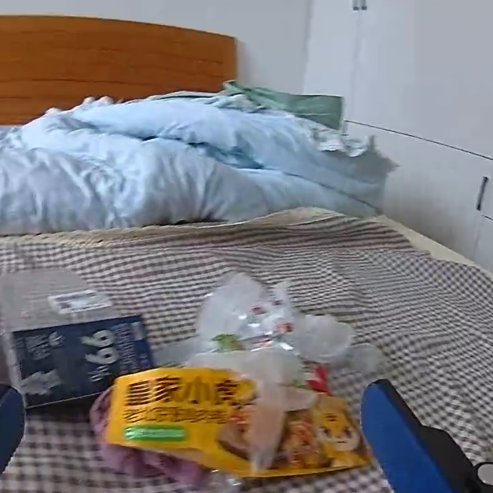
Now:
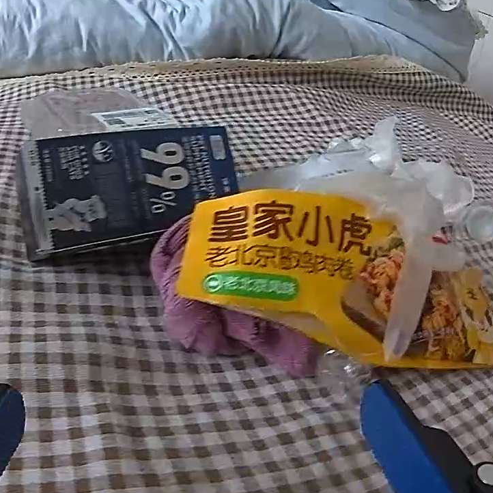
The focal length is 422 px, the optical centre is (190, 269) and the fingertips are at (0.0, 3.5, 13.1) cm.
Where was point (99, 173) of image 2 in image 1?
[55, 354]
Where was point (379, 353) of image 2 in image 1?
[249, 469]
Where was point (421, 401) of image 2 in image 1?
out of view
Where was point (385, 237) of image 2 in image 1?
[249, 391]
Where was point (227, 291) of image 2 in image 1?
[139, 438]
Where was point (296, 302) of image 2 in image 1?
[185, 442]
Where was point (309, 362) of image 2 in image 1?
[201, 479]
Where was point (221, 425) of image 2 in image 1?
out of view
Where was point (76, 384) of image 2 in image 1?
out of view
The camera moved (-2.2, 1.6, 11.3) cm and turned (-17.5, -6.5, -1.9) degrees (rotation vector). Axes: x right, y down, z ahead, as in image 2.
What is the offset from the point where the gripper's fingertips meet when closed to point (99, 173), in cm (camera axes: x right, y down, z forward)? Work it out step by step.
Match in image 1: (55, 354)
Lens distortion: too large to triangulate
Estimated depth ≈ 21.9 cm
Right of the camera ≈ -4.9 cm
Down from the camera ≈ -5.2 cm
Offset = (right, down, depth) − fingertips = (-4.9, -5.2, 21.9) − (0.0, 3.5, 13.1) = (-4.9, -8.7, 8.8) cm
Between the fingers? no
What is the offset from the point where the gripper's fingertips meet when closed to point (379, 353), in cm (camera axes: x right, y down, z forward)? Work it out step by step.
Match in image 1: (249, 469)
Lens distortion: too large to triangulate
Estimated depth ≈ 19.0 cm
Right of the camera ≈ 9.3 cm
Down from the camera ≈ 4.1 cm
Offset = (right, down, depth) − fingertips = (9.3, 4.1, 19.0) − (0.0, 3.5, 13.1) = (9.3, 0.6, 5.9) cm
Between the fingers? no
